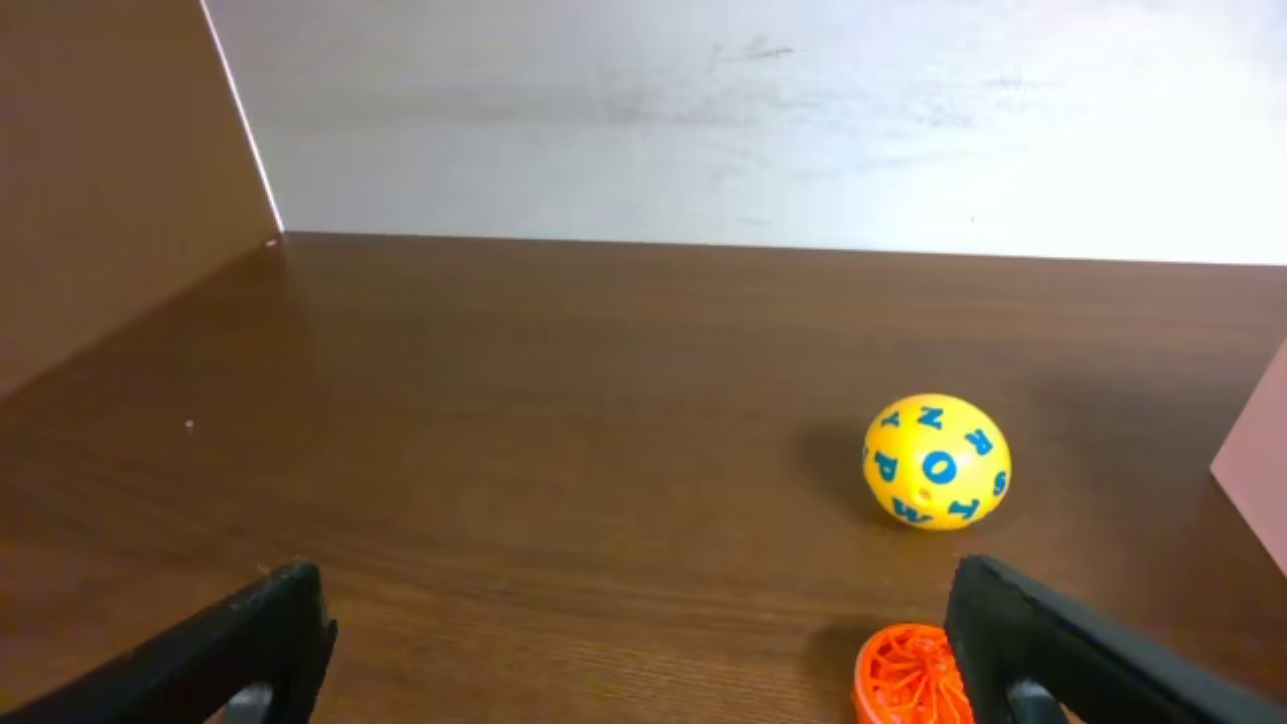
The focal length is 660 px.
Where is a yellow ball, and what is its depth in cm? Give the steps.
Pixel: (936, 451)
Edges: (937, 395), (937, 529)
Span in the image = 529 - 395 = 134 px
Real span ~ 6.1 cm
Depth = focal length * real span / span in the image = 660 * 6.1 / 134 = 30.0 cm
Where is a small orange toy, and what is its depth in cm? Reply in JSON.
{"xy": [909, 690], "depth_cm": 23.0}
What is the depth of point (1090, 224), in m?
0.551
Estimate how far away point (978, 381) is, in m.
0.426
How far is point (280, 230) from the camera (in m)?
0.710
